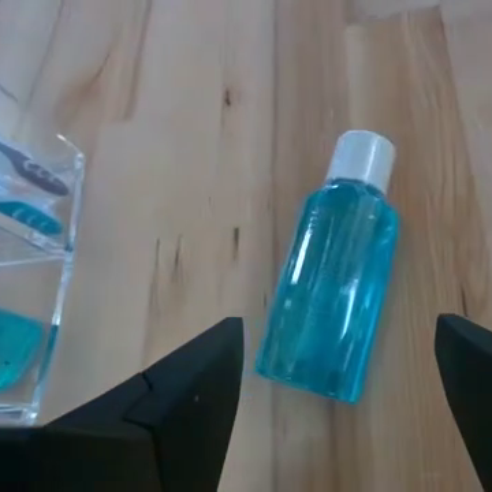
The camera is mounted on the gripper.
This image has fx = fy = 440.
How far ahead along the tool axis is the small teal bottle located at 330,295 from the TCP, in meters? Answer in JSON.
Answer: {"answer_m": 0.032}
